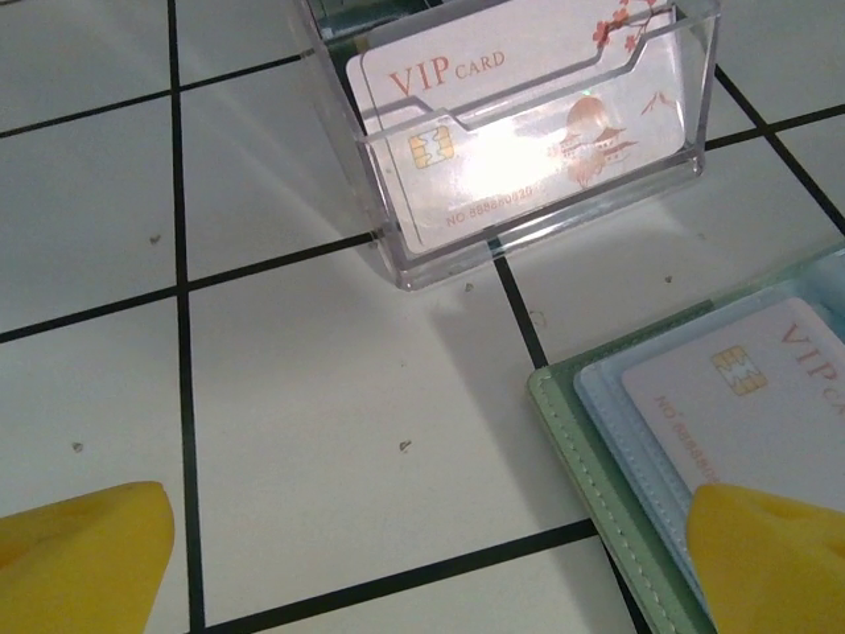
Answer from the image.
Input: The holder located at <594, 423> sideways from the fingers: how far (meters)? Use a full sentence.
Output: To line the gripper up with the holder located at <594, 423>, it needs to move 0.041 meters to the right.
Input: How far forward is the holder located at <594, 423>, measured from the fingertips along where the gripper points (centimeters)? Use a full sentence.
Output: The axial distance from the jaws to the holder located at <594, 423> is 3.4 centimeters.
